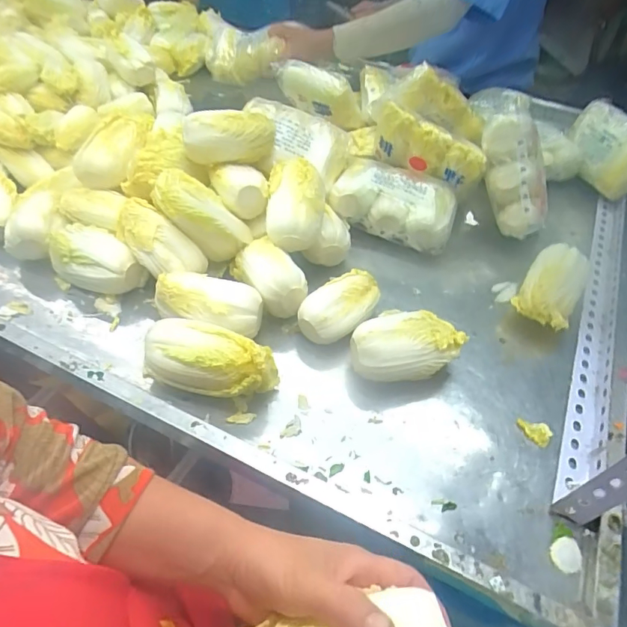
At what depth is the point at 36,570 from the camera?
0.18 metres

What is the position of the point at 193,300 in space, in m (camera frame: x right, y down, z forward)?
(-0.139, -0.015, 0.545)

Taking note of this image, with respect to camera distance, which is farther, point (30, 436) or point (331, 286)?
point (331, 286)

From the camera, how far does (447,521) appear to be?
1.482 feet

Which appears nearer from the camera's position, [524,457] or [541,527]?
[541,527]

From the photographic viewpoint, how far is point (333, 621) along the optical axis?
261mm

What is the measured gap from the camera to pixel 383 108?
0.72 m

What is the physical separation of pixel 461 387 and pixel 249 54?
2.488 ft

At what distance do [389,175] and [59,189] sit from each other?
1.621ft

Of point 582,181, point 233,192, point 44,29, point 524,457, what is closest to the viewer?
point 524,457

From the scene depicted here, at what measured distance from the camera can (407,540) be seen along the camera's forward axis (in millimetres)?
422

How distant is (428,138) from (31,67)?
727 millimetres

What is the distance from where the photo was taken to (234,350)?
19.69 inches

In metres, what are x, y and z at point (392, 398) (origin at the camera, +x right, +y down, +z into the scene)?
(0.093, 0.100, 0.555)

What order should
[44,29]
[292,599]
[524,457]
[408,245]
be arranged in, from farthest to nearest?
1. [44,29]
2. [408,245]
3. [524,457]
4. [292,599]

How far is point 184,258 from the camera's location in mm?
596

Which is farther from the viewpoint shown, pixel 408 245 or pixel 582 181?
pixel 582 181

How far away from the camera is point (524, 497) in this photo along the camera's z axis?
475 mm

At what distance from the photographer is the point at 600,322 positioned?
62.9 cm

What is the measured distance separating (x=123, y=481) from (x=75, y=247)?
1.319 ft

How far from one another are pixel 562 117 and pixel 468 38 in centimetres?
27.1

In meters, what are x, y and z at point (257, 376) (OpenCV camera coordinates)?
(-0.060, 0.067, 0.499)

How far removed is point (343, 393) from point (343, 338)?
0.07 m
